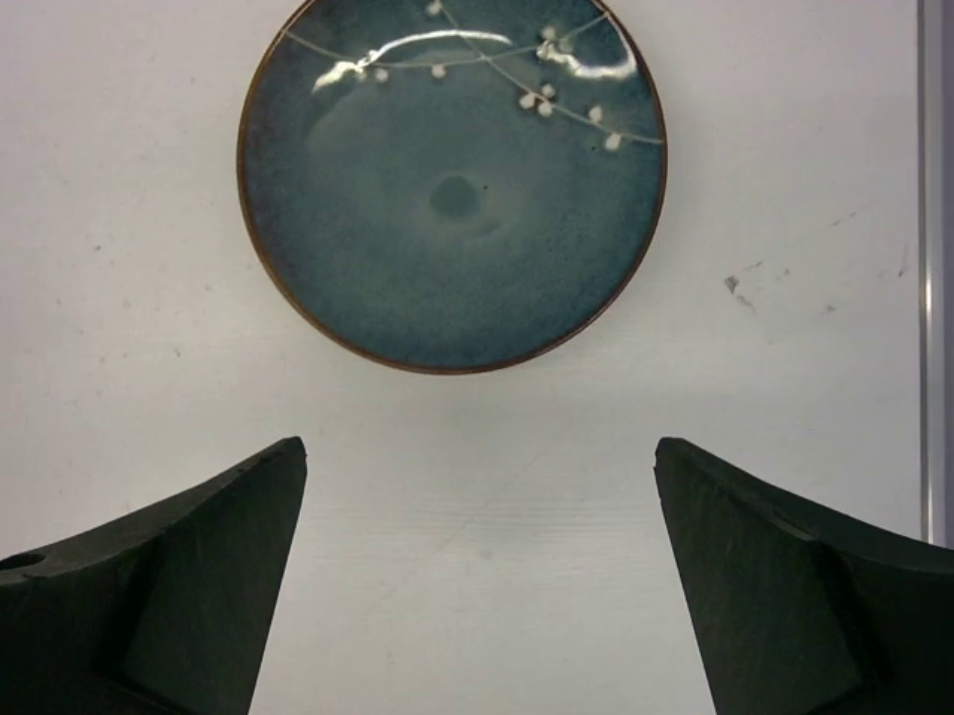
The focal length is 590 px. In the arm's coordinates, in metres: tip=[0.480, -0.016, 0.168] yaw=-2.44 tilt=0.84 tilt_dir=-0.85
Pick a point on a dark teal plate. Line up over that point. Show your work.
Dark teal plate: at (452, 160)
Going straight down, the gripper lands at: (486, 401)
Error right in the image ~ -0.017 m
Error up in the image ~ 0.131 m
Image right, in the arm's axes = (cos(yaw), sin(yaw)) = (cos(-2.44), sin(-2.44)) = (-0.764, -0.645)
Image up, in the arm's axes = (-sin(yaw), cos(yaw)) = (0.645, -0.764)
Move = error right * image right + error up * image up = -0.017 * (-0.764, -0.645) + 0.131 * (0.645, -0.764) = (0.097, -0.089) m
New position = tip + move = (0.480, -0.016) + (0.097, -0.089) = (0.577, -0.105) m
Distance to move = sqrt(0.097**2 + (-0.089)**2) = 0.132 m
Lined up to begin with (within 0.02 m)? 0.132 >= 0.02, so no
